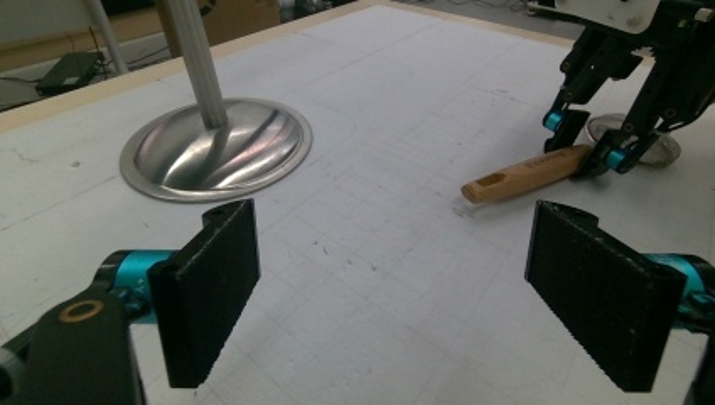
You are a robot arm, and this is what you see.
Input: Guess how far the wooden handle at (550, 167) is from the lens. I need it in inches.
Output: 10.3 in.
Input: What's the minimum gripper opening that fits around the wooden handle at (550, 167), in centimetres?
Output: 1.9 cm.
